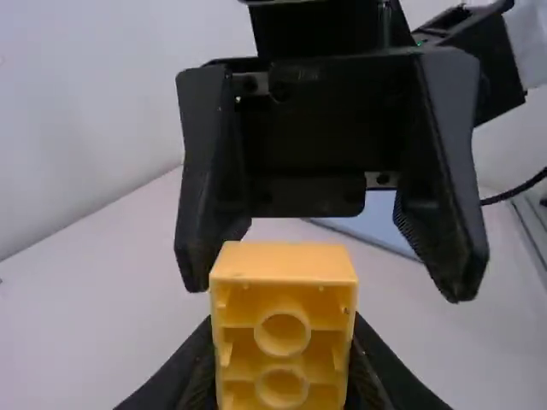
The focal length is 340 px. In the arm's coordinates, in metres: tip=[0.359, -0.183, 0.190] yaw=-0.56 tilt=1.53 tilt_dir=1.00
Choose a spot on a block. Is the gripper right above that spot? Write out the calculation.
Block: pixel (282, 320)
Going straight down, the gripper lands at: (282, 329)
Error right in the picture ≈ -0.002 m
Error up in the picture ≈ -0.012 m, ignoring height (the point only appears above the landing spot because of the viewpoint)
Picture right, in the arm's axes = (cos(yaw), sin(yaw)) = (cos(-0.56), sin(-0.56)) = (0.847, -0.531)
Picture up, in the arm's axes = (-sin(yaw), cos(yaw)) = (0.531, 0.847)
Move = error right × picture right + error up × picture up = -0.002 × (0.847, -0.531) + (-0.012) × (0.531, 0.847) = (-0.008, -0.009) m
Goal = tip + move = (0.359, -0.183) + (-0.008, -0.009) = (0.351, -0.192) m
Distance to move = √((-0.008)² + (-0.009)²) = 0.012 m
Lined up (within 0.02 m)? 0.012 < 0.02, so yes
